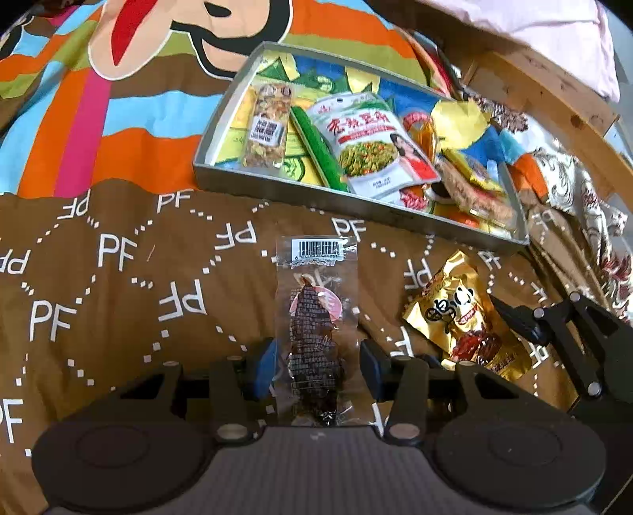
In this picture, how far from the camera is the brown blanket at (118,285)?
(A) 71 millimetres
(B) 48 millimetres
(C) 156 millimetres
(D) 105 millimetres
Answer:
C
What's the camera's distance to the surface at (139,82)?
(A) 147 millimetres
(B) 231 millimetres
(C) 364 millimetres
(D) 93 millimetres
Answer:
B
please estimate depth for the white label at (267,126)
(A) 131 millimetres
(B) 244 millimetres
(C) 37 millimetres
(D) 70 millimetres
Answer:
B
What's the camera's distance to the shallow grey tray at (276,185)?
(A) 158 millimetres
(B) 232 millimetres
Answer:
B
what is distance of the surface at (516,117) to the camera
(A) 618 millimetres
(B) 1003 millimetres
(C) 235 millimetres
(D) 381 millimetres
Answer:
D
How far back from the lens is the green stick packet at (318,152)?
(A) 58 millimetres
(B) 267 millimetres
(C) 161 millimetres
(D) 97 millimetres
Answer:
B
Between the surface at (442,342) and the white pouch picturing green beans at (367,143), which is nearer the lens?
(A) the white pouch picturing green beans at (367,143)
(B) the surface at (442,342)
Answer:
B
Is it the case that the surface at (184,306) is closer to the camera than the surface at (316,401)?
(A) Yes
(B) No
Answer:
B
